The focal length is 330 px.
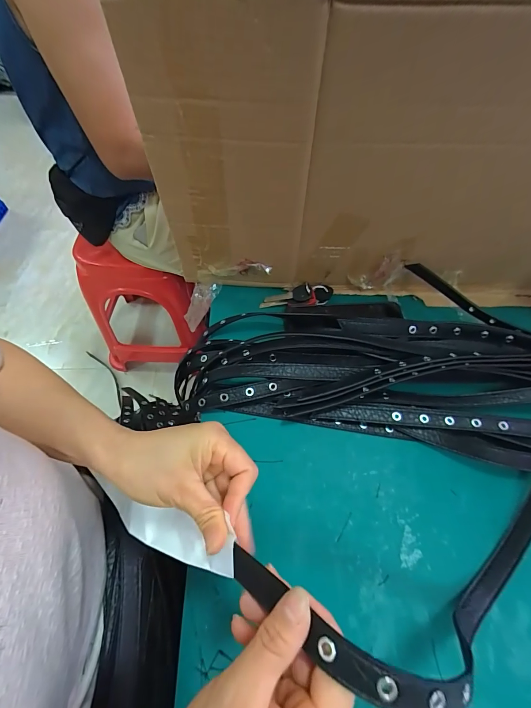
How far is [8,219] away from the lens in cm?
154.1

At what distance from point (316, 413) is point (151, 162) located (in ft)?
1.073

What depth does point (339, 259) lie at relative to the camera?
1.449 feet

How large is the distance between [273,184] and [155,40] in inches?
5.75

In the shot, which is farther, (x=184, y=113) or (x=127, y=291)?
(x=127, y=291)

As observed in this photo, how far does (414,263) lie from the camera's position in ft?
1.455

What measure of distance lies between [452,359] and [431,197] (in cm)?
18.1

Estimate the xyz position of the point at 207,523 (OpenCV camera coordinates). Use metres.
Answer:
(-0.041, 0.118, 0.228)

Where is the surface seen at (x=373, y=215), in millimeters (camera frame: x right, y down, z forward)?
(127, -163, 384)

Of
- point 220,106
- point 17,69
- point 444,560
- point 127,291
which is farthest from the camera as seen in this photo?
point 127,291

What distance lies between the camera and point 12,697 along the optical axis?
173mm

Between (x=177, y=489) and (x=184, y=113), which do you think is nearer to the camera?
(x=177, y=489)

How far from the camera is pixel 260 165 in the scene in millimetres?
329

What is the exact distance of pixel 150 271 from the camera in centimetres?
85.9

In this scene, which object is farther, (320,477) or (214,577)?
(320,477)

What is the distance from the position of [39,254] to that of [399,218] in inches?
66.36

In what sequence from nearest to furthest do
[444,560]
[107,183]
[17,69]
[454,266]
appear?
[444,560] < [454,266] < [17,69] < [107,183]

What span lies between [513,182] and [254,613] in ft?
1.471

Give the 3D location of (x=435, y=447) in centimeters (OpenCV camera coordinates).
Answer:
(19.2, 10.5, 36.8)

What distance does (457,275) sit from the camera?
1.527 ft

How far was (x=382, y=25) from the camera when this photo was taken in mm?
233

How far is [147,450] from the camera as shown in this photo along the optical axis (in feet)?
0.786

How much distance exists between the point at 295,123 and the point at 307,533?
390mm
